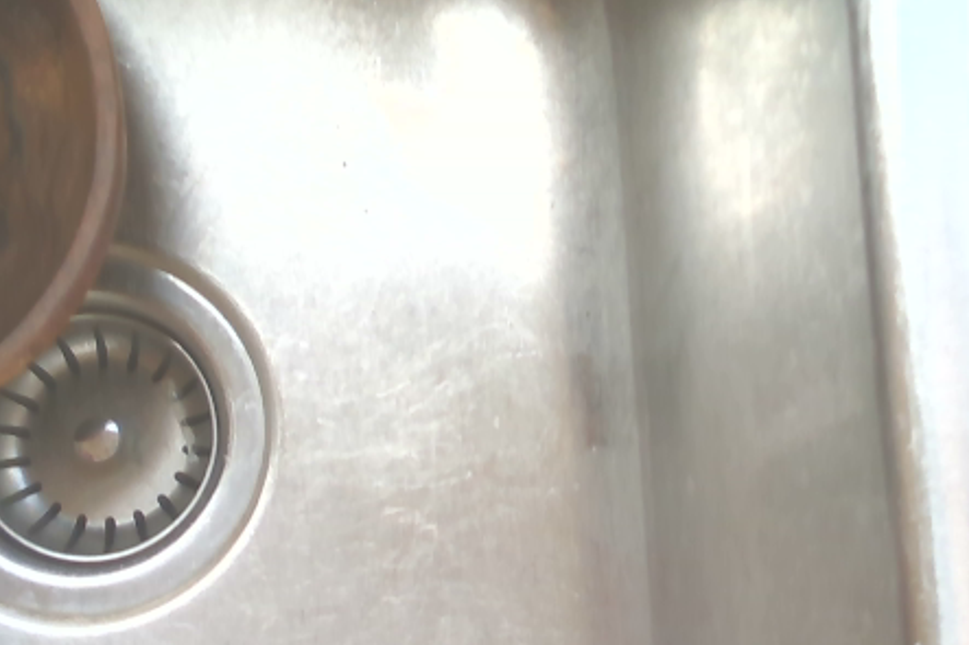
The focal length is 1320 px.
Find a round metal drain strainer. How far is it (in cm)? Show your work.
Position in the image: (88, 455)
Edges: (6, 532), (197, 365)
Span in the image = √((197 - 6)² + (532 - 365)²) = 254 px
Real span ≈ 7.7 cm
Depth = focal length × real span / span in the image = 1320 × 7.7 / 254 = 40.0 cm
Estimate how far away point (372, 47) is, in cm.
41.5
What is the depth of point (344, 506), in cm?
40.4
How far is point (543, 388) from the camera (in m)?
0.41
